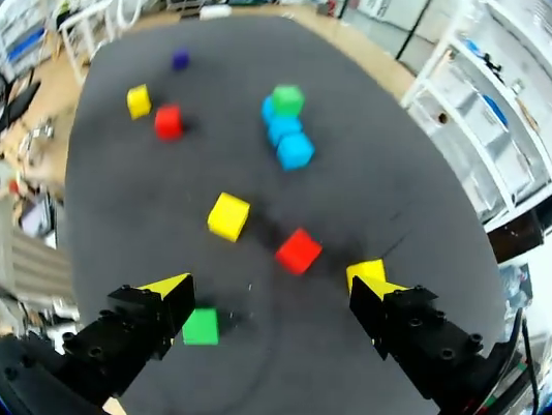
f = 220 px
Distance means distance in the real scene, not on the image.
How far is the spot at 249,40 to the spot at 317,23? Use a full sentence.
The real-world distance between the spot at 249,40 and the spot at 317,23 is approximately 321.8 cm.
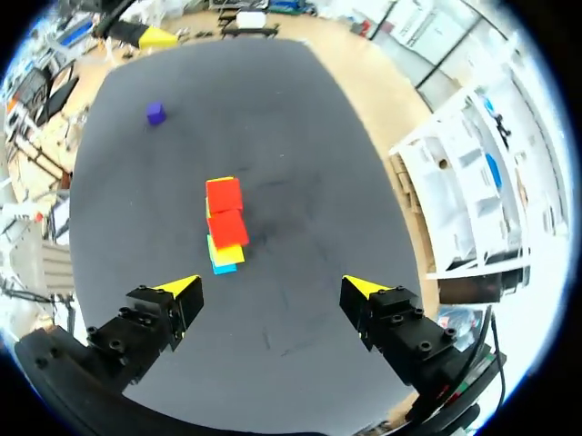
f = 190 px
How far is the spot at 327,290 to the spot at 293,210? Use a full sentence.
The real-world distance between the spot at 327,290 and the spot at 293,210 is approximately 14.0 cm.
